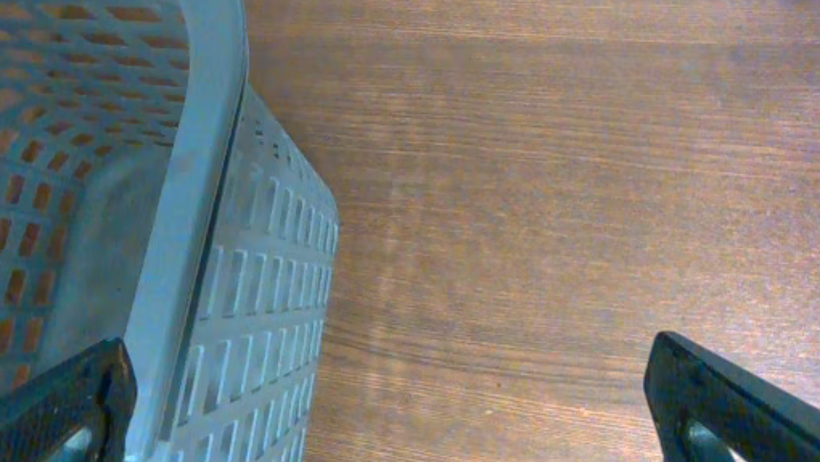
Is the grey perforated plastic basket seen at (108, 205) less than 25 centimetres from the gripper's fingertips?
No.

